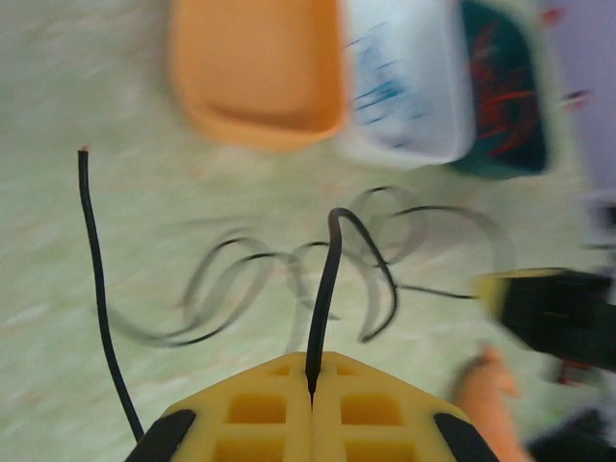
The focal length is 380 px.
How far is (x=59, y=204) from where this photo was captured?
0.998 ft

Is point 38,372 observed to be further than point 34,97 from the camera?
No

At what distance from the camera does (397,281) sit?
0.438 metres

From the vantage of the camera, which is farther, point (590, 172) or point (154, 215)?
point (590, 172)

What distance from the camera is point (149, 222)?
332mm

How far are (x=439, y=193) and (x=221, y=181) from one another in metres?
0.285

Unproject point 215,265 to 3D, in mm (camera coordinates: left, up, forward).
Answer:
(86, -32, 350)

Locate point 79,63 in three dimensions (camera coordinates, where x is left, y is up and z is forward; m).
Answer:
(0.202, 0.148, 0.331)

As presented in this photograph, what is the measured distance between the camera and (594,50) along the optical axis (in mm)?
679

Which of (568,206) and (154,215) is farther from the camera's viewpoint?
(568,206)

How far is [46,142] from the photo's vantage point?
0.309m

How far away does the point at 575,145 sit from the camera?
664 millimetres

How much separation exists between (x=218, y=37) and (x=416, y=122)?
0.263 meters

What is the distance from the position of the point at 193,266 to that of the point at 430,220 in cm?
29.5

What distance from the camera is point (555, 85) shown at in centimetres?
67.3

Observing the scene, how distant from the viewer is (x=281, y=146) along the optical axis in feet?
1.216

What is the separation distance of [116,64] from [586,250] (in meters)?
0.716

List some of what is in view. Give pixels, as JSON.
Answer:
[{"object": "black cable", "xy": [325, 279]}]
